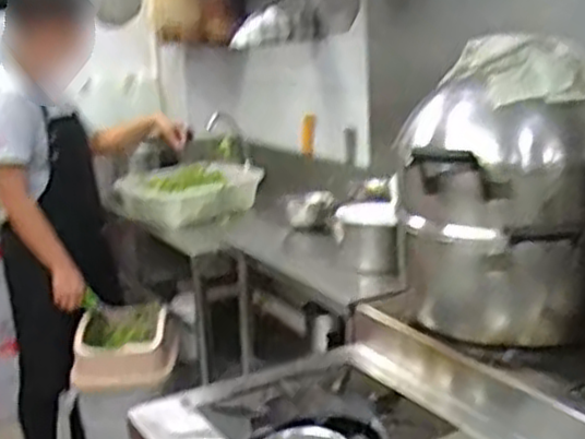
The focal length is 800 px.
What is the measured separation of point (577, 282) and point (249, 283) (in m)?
1.173

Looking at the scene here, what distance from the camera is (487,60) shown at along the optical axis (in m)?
1.301

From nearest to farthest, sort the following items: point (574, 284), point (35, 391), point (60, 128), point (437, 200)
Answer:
point (574, 284), point (437, 200), point (60, 128), point (35, 391)

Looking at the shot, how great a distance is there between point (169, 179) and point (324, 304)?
73.5 centimetres

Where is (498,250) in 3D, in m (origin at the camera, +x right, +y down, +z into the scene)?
(0.317, 0.048, 1.234)

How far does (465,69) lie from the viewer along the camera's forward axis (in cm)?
136.2

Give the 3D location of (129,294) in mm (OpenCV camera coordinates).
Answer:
(-548, 251, 2713)

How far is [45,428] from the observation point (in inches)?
100.71

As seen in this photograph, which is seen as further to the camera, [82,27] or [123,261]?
[123,261]

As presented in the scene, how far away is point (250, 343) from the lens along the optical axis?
7.299 feet

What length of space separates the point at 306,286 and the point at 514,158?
3.492ft

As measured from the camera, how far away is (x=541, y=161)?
49.95 inches

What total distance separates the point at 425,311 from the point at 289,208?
2.857ft

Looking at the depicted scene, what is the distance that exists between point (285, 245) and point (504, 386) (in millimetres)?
1062

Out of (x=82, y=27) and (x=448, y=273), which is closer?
(x=448, y=273)

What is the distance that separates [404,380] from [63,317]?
4.276ft

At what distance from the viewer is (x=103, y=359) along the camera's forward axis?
219.2 cm

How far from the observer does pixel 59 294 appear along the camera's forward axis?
2.376 metres

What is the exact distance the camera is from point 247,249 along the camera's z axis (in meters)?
2.287

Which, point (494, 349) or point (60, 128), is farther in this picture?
point (60, 128)

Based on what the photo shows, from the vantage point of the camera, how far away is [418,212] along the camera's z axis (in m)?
1.385

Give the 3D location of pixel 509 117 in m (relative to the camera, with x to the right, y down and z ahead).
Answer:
(0.344, -0.162, 1.273)

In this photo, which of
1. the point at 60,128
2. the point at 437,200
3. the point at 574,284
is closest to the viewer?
the point at 574,284
